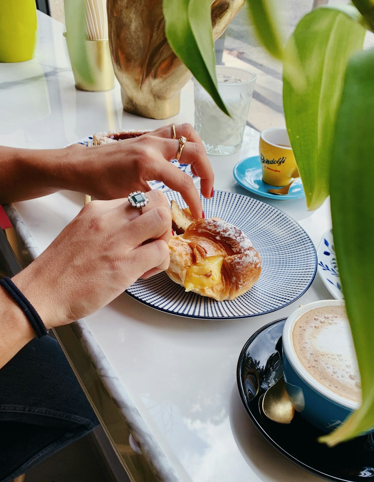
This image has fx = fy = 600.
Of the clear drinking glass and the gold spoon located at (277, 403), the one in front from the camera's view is the gold spoon.
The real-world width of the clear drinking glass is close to 7 cm.
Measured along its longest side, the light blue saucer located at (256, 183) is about 10 cm.
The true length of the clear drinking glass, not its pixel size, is 12 cm.
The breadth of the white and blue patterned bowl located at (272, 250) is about 18 cm.
